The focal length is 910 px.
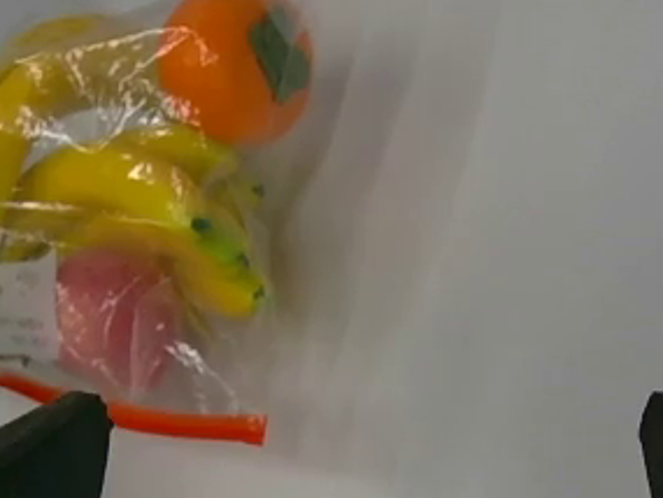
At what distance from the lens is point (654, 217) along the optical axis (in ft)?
1.359

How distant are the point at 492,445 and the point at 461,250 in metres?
0.102

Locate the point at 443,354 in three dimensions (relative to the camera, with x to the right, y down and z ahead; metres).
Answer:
(0.055, 0.052, 0.442)

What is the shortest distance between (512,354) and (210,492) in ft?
0.578

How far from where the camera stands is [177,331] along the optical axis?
0.454m

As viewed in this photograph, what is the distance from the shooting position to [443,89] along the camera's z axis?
50.5 cm

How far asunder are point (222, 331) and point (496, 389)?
0.140 meters

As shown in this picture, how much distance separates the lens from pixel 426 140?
49.7 cm

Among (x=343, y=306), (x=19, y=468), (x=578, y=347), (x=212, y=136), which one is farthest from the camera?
(x=343, y=306)

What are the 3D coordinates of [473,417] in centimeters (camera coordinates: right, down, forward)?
(6.7, 7.9, 42.1)

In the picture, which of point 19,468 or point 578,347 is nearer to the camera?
point 19,468

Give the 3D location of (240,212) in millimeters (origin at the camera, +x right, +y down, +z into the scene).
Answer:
(-44, -17, 450)

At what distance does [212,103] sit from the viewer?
17.06 inches

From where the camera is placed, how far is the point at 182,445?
500mm

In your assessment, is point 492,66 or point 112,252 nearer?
point 112,252

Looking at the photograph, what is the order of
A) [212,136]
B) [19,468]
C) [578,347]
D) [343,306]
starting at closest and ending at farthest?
1. [19,468]
2. [578,347]
3. [212,136]
4. [343,306]

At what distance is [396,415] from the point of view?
1.449 feet

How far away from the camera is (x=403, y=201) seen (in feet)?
1.604

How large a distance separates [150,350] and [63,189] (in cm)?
8.8

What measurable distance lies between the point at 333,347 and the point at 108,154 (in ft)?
0.483

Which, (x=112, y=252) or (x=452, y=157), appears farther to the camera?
(x=452, y=157)

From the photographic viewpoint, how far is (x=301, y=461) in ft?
1.504
